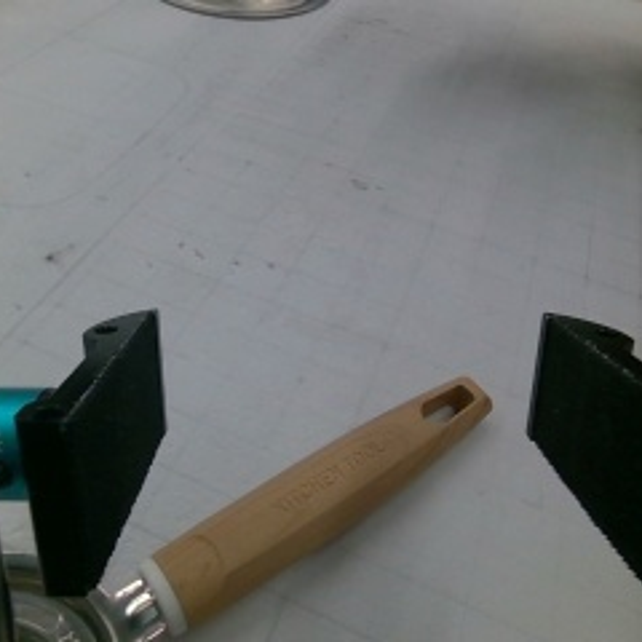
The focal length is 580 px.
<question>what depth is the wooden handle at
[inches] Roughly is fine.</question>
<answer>about 6 in</answer>
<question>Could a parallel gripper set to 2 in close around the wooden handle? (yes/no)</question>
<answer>yes</answer>
